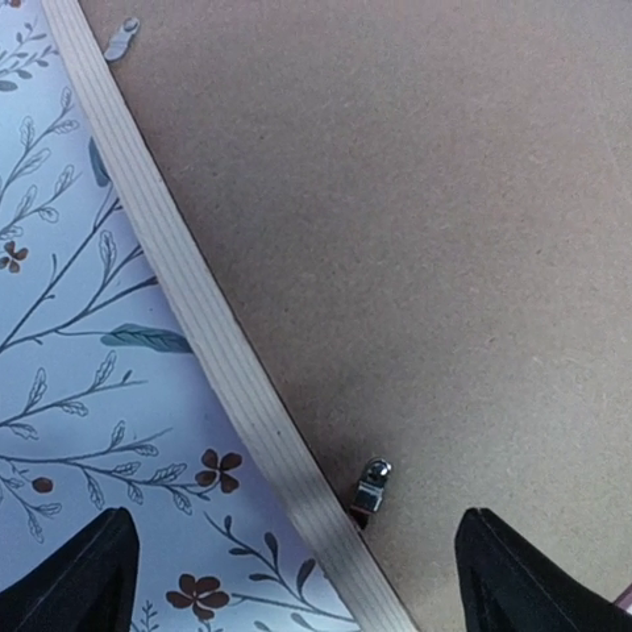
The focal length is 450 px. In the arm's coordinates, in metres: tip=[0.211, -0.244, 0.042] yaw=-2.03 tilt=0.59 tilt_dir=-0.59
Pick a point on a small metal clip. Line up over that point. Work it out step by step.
Small metal clip: pixel (366, 506)
Where the gripper would land: (289, 503)
Offset right in the image: about 0.023 m
Offset up in the image: about -0.002 m
Image right, in the arm's axes = (cos(yaw), sin(yaw)) = (cos(-2.03), sin(-2.03)) = (-0.443, -0.896)
Image up, in the arm's axes = (-sin(yaw), cos(yaw)) = (0.896, -0.443)
Move = offset right * image right + offset up * image up = 0.023 * (-0.443, -0.896) + (-0.002) * (0.896, -0.443) = (-0.012, -0.020) m
New position = tip + move = (0.211, -0.244) + (-0.012, -0.020) = (0.199, -0.264) m
Length of the move = sqrt((-0.012)^2 + (-0.020)^2) = 0.023 m
Lined up to begin with (within 0.02 m)? 0.023 >= 0.02, so no
